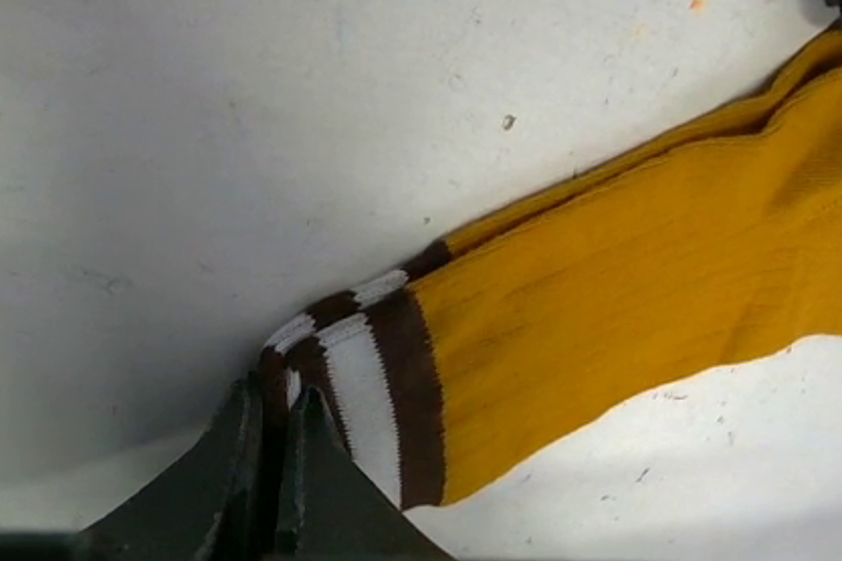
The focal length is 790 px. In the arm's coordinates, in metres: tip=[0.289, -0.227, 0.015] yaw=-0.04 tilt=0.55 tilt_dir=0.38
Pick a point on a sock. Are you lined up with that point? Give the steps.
Sock: pixel (796, 212)
Where the gripper would land: (267, 377)
Error right in the picture ≈ 0.140 m
Error up in the picture ≈ 0.005 m
Picture right, in the arm's axes = (cos(yaw), sin(yaw)) = (cos(-0.04), sin(-0.04)) = (0.999, -0.040)
Picture up, in the arm's axes = (-sin(yaw), cos(yaw)) = (0.040, 0.999)
Move = error right × picture right + error up × picture up = 0.140 × (0.999, -0.040) + 0.005 × (0.040, 0.999) = (0.140, -0.001) m
Target = tip + move = (0.289, -0.227) + (0.140, -0.001) = (0.429, -0.228) m
Distance to move = √(0.140² + (-0.001)²) = 0.140 m
Lined up (within 0.02 m)? 0.140 ≥ 0.02, so no
